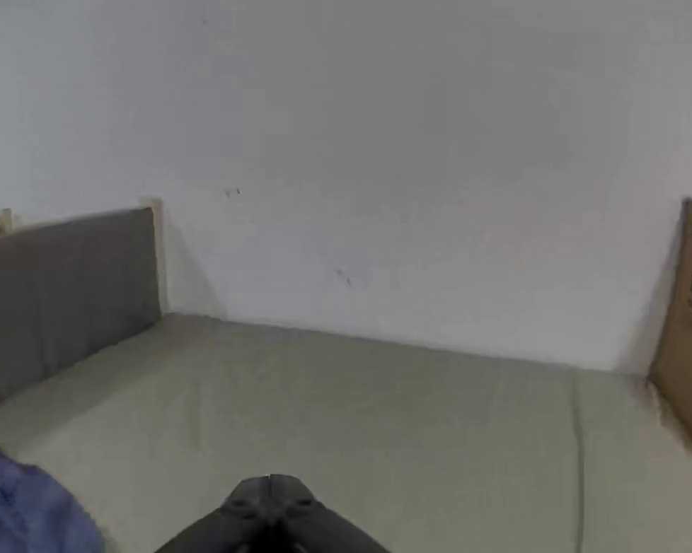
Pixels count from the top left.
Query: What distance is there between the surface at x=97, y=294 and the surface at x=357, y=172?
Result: Approximately 74.7 cm.
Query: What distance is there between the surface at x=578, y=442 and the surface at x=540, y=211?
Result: Approximately 54.6 cm.
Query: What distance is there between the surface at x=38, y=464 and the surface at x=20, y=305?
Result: Approximately 38.4 cm.
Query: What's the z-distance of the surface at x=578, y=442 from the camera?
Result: Approximately 65.4 cm.
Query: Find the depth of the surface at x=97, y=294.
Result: Approximately 90.2 cm.
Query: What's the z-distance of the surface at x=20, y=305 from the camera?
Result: Approximately 66.2 cm.
